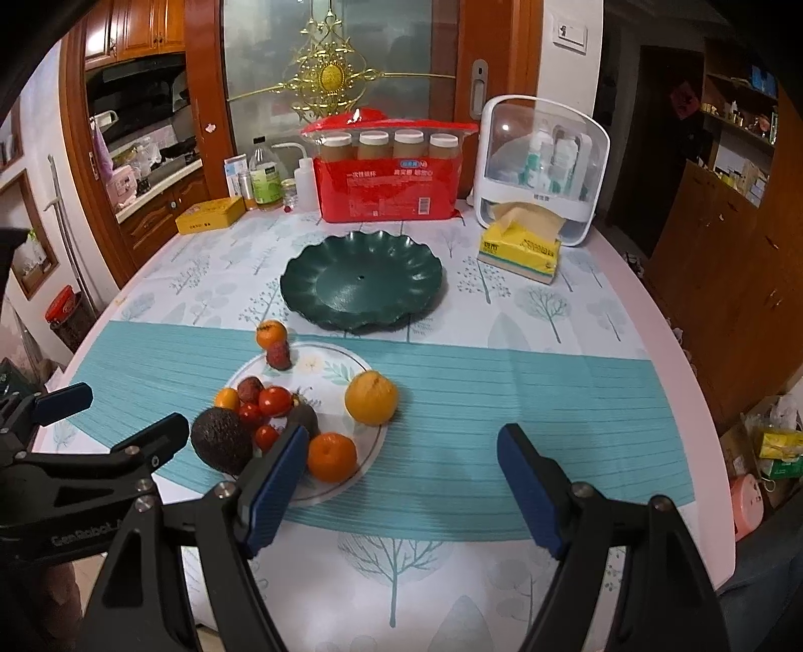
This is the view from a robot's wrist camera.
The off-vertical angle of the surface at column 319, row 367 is 89 deg.
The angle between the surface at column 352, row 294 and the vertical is 88 deg.
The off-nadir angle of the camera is 45 deg.
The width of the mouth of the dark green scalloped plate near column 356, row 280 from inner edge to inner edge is 22.0 cm.
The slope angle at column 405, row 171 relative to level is 85 deg.
